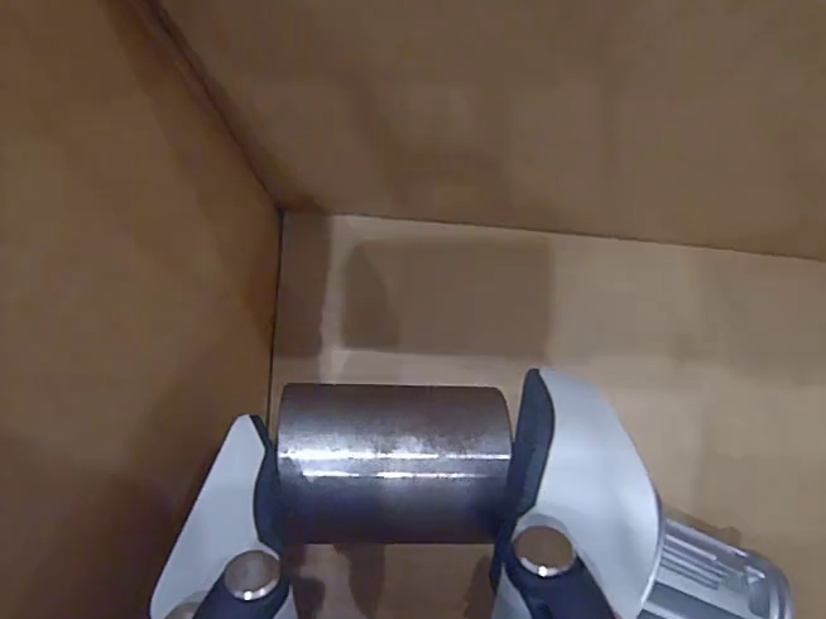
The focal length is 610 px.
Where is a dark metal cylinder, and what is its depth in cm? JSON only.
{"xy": [387, 464], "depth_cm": 11.5}
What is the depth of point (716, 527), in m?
0.215
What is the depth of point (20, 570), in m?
0.083
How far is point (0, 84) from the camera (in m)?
0.069
